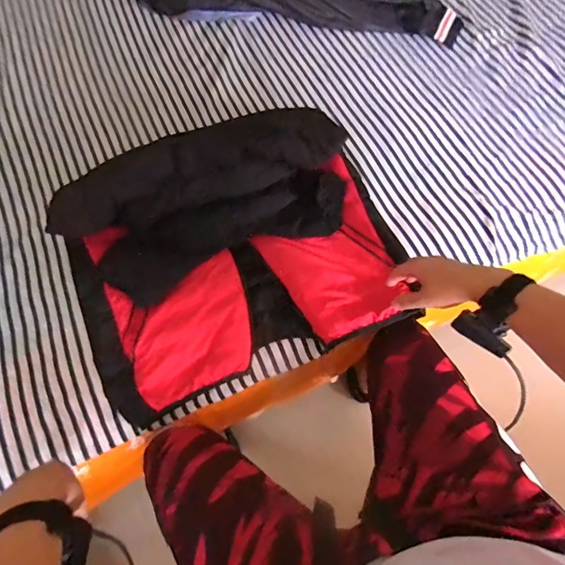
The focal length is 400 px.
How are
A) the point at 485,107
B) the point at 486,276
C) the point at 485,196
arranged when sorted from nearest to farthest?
the point at 486,276 < the point at 485,196 < the point at 485,107

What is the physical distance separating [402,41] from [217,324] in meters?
0.763

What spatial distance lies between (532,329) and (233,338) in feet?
1.298

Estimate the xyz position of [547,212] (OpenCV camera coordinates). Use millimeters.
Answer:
(486, -129, 729)

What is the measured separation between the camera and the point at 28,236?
747mm

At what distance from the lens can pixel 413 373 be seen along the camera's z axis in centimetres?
56.3

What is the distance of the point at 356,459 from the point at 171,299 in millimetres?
635

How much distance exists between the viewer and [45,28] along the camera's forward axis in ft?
3.106

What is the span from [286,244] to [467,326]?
0.300 metres

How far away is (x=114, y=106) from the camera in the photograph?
2.824 feet

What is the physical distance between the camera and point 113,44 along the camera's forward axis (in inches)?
35.96

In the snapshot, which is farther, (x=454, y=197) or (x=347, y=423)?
(x=347, y=423)

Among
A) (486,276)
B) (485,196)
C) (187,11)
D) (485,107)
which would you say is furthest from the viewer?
(187,11)

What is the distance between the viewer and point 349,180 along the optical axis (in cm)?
69.3

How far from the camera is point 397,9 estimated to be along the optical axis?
87.1cm

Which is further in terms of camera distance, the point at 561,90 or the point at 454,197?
the point at 561,90

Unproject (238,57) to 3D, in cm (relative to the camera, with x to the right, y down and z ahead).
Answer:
(-9.7, -50.0, 88.5)

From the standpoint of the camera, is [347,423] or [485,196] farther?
[347,423]

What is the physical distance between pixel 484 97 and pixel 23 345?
100.1cm

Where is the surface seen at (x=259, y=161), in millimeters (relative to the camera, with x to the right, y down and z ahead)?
(-38, -199, 654)

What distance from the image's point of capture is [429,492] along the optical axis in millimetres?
474

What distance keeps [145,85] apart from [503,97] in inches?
30.29

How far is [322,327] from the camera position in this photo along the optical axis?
0.604 meters
